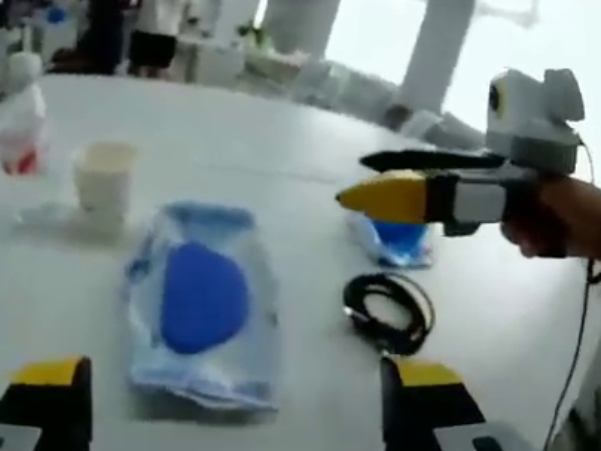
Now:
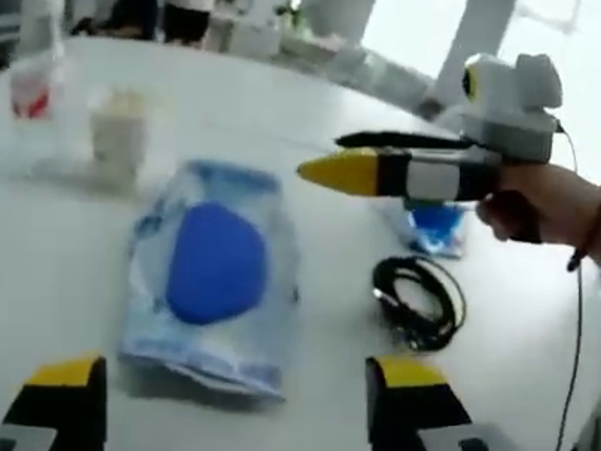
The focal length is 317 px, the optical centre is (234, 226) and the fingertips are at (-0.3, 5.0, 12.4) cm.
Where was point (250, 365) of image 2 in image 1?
[242, 384]
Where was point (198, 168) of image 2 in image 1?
[177, 212]
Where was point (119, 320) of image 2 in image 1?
[122, 356]
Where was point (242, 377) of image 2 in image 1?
[235, 395]
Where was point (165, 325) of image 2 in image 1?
[164, 356]
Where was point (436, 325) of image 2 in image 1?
[407, 333]
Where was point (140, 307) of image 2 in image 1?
[140, 343]
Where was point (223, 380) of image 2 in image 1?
[220, 399]
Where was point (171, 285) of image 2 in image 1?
[164, 320]
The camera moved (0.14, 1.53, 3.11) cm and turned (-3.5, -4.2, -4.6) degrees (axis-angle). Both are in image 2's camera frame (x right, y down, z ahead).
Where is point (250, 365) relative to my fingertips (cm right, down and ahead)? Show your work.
In image 1: (242, 384)
Lens distortion: too large to triangulate
Estimated depth ≈ 18.0 cm
Right of the camera ≈ 1.0 cm
Down from the camera ≈ 8.5 cm
From the fingertips = (right, down, depth) - fingertips = (1.0, 8.5, 18.0) - (-0.3, 5.0, 12.4) = (1.3, 3.5, 5.6) cm
Would closing now pinch that exact spot? no
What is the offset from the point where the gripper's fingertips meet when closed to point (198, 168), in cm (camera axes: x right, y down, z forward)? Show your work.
In image 1: (177, 212)
Lens distortion: small
Corrected for the turn = (177, 212) rotated by (3.5, 4.2, 4.6) degrees = (203, 189)
Shift in y = 189 - 168 = 21 px
Pixels from centre = 189 - 226 = -37 px
Depth = (focal length * move down - pixels from centre * move ahead) / shift = (317 * 1.53 - (-37) * 3.11) / 21 = (485.01 - (-115.07)) / 21 = 600.08 / 21 = 28.6 cm
Right of the camera = (x - centre x) * depth / focal length = (198 - 234) * 28.6 / 317 = -3.2 cm
Down from the camera = (y - centre y) * depth / focal length = (168 - 226) * 28.6 / 317 = -5.2 cm
From the fingertips = (right, down, depth) - fingertips = (-3.2, -5.2, 28.6) - (-0.3, 5.0, 12.4) = (-2.9, -10.2, 16.2) cm
Would closing now pinch that exact spot? no
